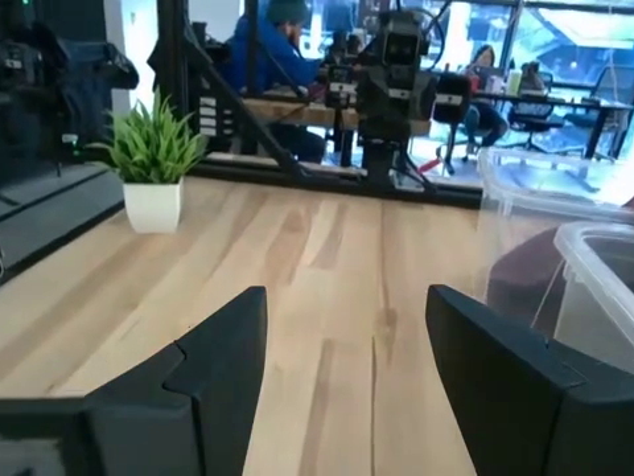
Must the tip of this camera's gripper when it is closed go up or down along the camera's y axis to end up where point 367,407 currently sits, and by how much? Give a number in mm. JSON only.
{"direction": "down", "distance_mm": 106}

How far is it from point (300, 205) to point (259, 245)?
166 millimetres

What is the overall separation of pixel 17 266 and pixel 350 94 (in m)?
0.45

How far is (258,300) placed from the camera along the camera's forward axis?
95mm

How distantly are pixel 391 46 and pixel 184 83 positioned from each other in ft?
1.20

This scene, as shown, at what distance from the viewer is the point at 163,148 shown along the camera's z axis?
0.51 m

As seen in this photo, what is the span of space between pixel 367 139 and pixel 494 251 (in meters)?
0.40

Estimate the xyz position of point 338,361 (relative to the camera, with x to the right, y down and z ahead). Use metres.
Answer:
(0.018, 0.103, 0.359)

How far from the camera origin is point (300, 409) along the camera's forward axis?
308 millimetres

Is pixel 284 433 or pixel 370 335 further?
pixel 370 335

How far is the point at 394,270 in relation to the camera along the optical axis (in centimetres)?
51.5

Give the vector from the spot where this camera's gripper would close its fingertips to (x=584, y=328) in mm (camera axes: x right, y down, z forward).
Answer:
(139, 31, 128)

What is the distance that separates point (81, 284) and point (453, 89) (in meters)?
0.50

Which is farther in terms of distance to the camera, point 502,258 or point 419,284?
point 419,284

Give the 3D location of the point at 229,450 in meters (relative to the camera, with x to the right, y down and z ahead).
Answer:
(-0.015, 0.037, 0.074)

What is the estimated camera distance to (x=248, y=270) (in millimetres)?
488

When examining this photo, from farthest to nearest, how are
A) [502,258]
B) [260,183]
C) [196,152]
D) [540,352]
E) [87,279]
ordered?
[260,183] > [196,152] > [87,279] > [502,258] > [540,352]

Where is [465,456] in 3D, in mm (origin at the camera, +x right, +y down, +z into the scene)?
(98, 144, 281)

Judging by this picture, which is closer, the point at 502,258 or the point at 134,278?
the point at 502,258

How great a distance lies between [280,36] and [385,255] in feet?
5.85

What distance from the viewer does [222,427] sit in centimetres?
7.0

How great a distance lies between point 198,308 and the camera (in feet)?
1.35

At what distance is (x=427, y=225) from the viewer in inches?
26.02

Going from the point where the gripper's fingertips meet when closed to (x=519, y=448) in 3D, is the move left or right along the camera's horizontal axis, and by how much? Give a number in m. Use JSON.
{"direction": "right", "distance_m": 0.022}

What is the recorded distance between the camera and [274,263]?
1.671 ft

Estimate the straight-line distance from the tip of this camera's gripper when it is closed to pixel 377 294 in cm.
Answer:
36.1

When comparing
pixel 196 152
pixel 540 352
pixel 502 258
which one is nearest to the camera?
pixel 540 352
